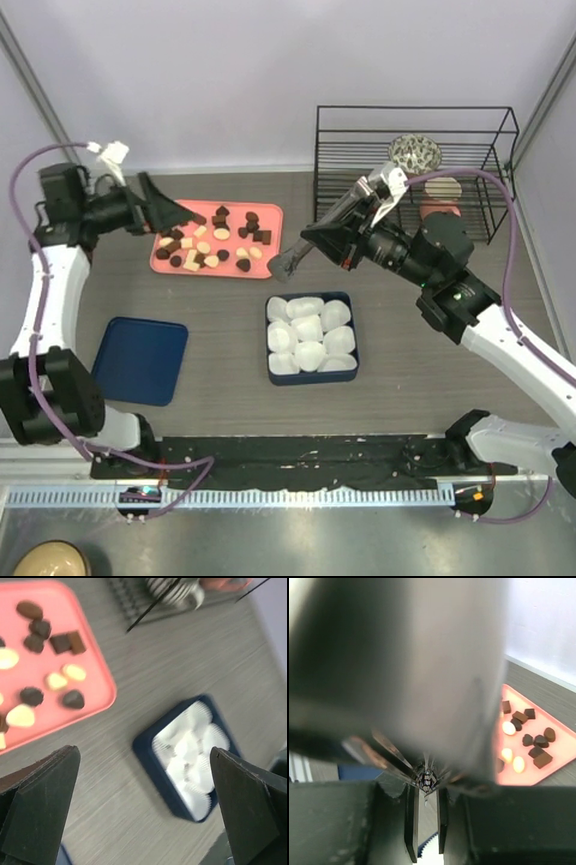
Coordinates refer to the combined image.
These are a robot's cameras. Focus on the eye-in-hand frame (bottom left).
> Is the tool tip left of the navy box located at 154,775?
Yes.
> Along the gripper's pointing direction, how far is the fingertip plane from the pink tray located at 90,667? Round it.
24 centimetres.
> In the direction the gripper is pointing, how far off is the navy box located at 154,775? Round it.
11 centimetres.
> Exercise: find the lateral displacement from the fingertips to the pink tray located at 90,667. Round it.
9 centimetres to the left.
